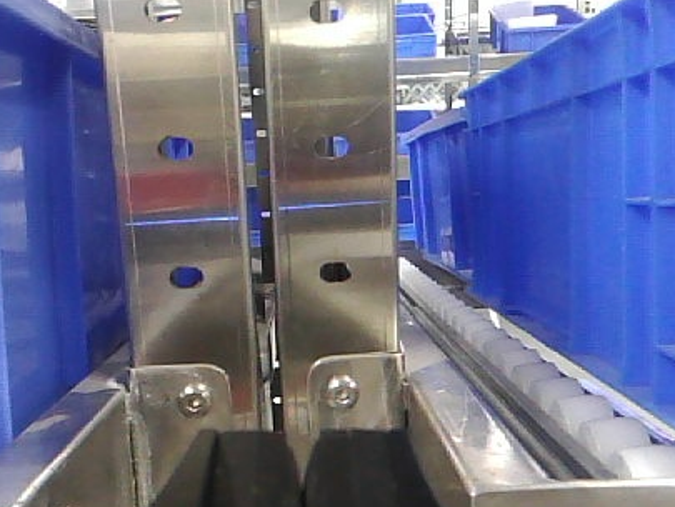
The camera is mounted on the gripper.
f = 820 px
(1) So how far away from us is the surface at (377, 82) in this picture?
Solution: Depth: 29.4 centimetres.
(2) From this vantage point, how far off is the surface at (634, 429)?
Solution: It's roughly 35.0 centimetres from the lens.
(3) For the log: distance between the surface at (634, 429) and the surface at (497, 481)?
Solution: Looks like 16.5 centimetres.
(4) distance camera the surface at (497, 481)
Solution: Somewhere near 20.8 centimetres.
(5) Find the depth of the surface at (474, 444).
Solution: Estimated at 24.2 centimetres.
(6) Tell me if the surface at (545, 299) is beyond 84 centimetres from the camera.
Solution: Nope
(7) Depth of the surface at (205, 277) from the viewer?
Solution: That's 29.7 centimetres.
